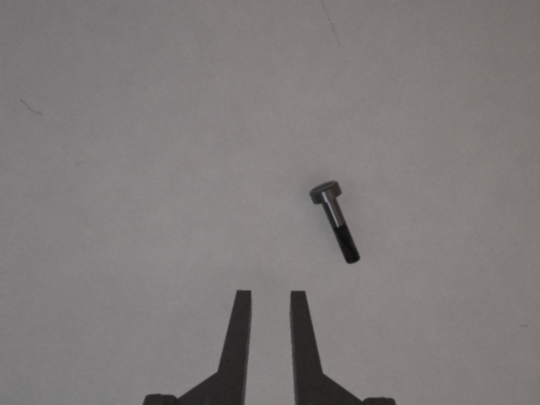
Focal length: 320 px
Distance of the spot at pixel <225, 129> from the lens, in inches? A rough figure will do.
That's 5 inches.
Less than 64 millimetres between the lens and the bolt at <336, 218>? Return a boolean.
False
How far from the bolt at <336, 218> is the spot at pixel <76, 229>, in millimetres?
roughly 104 millimetres
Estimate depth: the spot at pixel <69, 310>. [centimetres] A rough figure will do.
The camera is 14 centimetres from the spot at pixel <69, 310>.
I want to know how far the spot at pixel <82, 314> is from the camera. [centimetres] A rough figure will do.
14 centimetres, roughly.
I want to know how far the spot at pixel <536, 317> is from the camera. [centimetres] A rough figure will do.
Approximately 13 centimetres.
